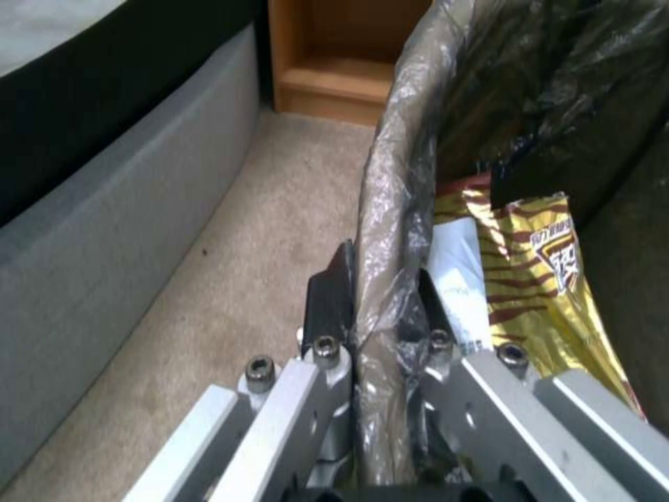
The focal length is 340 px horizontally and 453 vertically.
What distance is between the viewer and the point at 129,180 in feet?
1.48

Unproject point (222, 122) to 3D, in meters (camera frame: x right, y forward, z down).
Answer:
(-0.216, 0.664, -0.190)

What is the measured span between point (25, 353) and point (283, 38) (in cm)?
77.0

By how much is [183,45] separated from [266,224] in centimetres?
26.8

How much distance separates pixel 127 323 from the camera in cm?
49.3

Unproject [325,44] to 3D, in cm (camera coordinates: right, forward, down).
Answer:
(-2.7, 108.9, -49.9)

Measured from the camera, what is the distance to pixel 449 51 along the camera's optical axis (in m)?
0.14

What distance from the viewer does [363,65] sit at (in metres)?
1.00

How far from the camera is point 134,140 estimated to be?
1.537ft

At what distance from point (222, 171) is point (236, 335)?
29.2 centimetres

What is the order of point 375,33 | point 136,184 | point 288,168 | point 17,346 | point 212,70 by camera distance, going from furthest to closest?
point 375,33 > point 288,168 > point 212,70 > point 136,184 > point 17,346

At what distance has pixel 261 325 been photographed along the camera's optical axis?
53.3 cm

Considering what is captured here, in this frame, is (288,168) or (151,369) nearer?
(151,369)

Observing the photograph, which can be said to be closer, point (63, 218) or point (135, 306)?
point (63, 218)

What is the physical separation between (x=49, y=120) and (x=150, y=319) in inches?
10.11

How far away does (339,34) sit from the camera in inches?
42.59

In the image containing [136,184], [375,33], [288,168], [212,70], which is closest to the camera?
[136,184]

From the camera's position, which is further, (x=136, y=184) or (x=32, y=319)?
(x=136, y=184)

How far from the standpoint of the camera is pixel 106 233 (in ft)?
1.40

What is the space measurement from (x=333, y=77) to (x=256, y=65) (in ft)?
0.75

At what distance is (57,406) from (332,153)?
2.090 ft

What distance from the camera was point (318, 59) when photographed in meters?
1.01

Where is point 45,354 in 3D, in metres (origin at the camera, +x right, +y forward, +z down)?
(-0.322, 0.379, 0.086)
